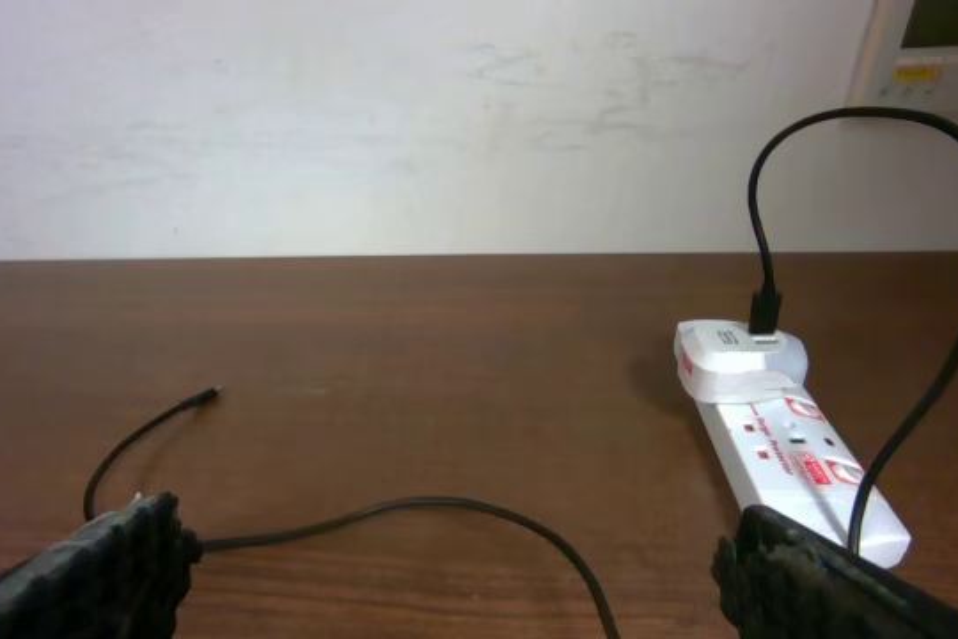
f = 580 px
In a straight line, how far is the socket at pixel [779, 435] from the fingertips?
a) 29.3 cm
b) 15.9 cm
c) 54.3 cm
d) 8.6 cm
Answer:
a) 29.3 cm
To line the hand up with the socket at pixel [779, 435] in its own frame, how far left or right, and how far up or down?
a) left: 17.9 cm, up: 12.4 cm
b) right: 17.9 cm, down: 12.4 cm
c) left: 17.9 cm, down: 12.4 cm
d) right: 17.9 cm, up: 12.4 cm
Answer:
b) right: 17.9 cm, down: 12.4 cm
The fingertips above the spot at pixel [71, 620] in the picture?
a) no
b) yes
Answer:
b) yes
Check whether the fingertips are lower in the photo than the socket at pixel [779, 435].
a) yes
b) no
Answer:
a) yes
